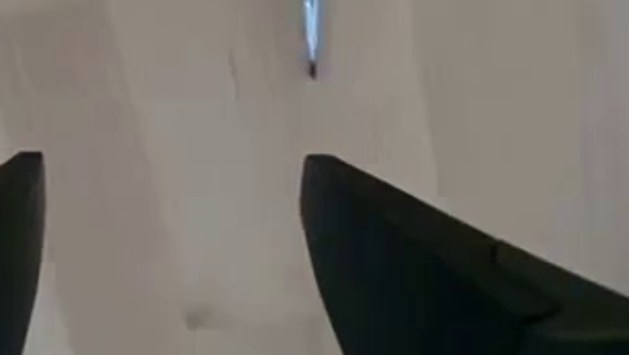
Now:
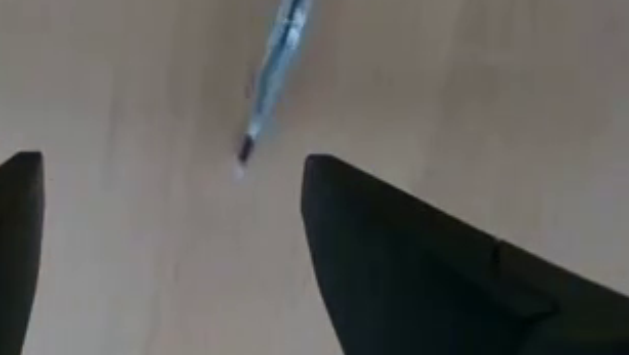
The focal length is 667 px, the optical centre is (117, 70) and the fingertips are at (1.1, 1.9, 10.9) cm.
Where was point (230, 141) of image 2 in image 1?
[300, 66]
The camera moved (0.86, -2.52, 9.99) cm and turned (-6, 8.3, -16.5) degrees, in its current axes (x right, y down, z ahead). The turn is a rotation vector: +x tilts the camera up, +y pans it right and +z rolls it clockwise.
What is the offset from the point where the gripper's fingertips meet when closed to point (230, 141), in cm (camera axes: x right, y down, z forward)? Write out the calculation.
Match in image 1: (300, 66)
Lens distortion: small
Corrected for the turn = (300, 66) rotated by (6, -8.3, 16.5) degrees = (205, 35)
Parallax in y = 35 - 141 = -106 px
Pixels from centre = 35 - 70 = -35 px
Depth = (focal length * move down - pixels from centre * move ahead) / parallax = (667 * (-2.52) - (-35) * 9.99) / (-106) = (-1680.84 - (-349.65)) / (-106) = -1331.19 / (-106) = 12.6 cm
Right of the camera = (x - centre x) * depth / focal length = (230 - 117) * 12.6 / 667 = 2.1 cm
Down from the camera = (y - centre y) * depth / focal length = (141 - 70) * 12.6 / 667 = 1.3 cm
Offset = (right, down, depth) - fingertips = (2.1, 1.3, 12.6) - (1.1, 1.9, 10.9) = (1.0, -0.6, 1.7) cm
Between the fingers? no
